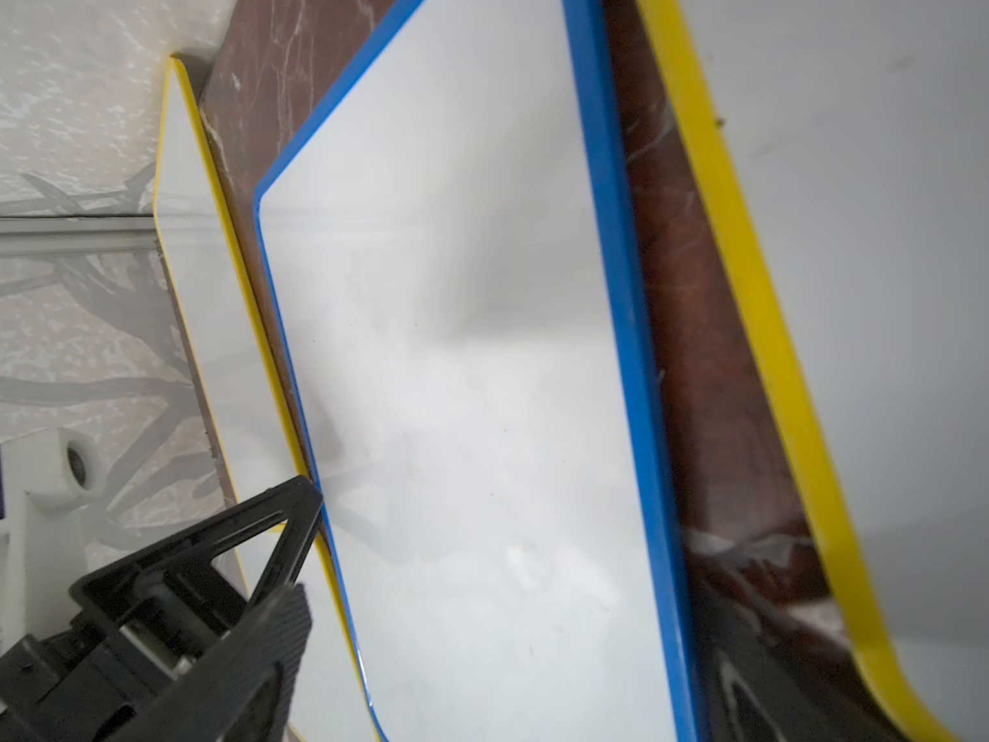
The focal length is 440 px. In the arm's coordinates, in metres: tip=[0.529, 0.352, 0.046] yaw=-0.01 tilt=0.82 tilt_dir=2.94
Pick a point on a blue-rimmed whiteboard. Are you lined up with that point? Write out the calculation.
Blue-rimmed whiteboard: pixel (446, 218)
Where the gripper would land if lowered vertically: (579, 537)
Error right in the picture ≈ -0.053 m
Error up in the picture ≈ 0.073 m
Picture right, in the arm's axes = (cos(yaw), sin(yaw)) = (cos(-0.01), sin(-0.01)) = (1.000, -0.010)
Picture up, in the arm's axes = (-sin(yaw), cos(yaw)) = (0.010, 1.000)
Move = error right × picture right + error up × picture up = -0.053 × (1.000, -0.010) + 0.073 × (0.010, 1.000) = (-0.052, 0.074) m
New position = tip + move = (0.529, 0.352) + (-0.052, 0.074) = (0.477, 0.426) m
Distance to move = √((-0.052)² + 0.074²) = 0.090 m
Lined up (within 0.02 m)? 0.090 ≥ 0.02, so no
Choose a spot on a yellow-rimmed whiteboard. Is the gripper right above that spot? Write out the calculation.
Yellow-rimmed whiteboard: pixel (261, 449)
Where the gripper would land if lowered vertically: (579, 537)
Error right in the picture ≈ -0.274 m
Error up in the picture ≈ -0.088 m (measured parallel to the ground, though from here the point appears above the landing spot)
Picture right, in the arm's axes = (cos(yaw), sin(yaw)) = (cos(-0.01), sin(-0.01)) = (1.000, -0.010)
Picture up, in the arm's axes = (-sin(yaw), cos(yaw)) = (0.010, 1.000)
Move = error right × picture right + error up × picture up = -0.274 × (1.000, -0.010) + (-0.088) × (0.010, 1.000) = (-0.275, -0.085) m
New position = tip + move = (0.529, 0.352) + (-0.275, -0.085) = (0.254, 0.267) m
Distance to move = √((-0.275)² + (-0.085)²) = 0.288 m
Lined up (within 0.02 m)? 0.288 ≥ 0.02, so no
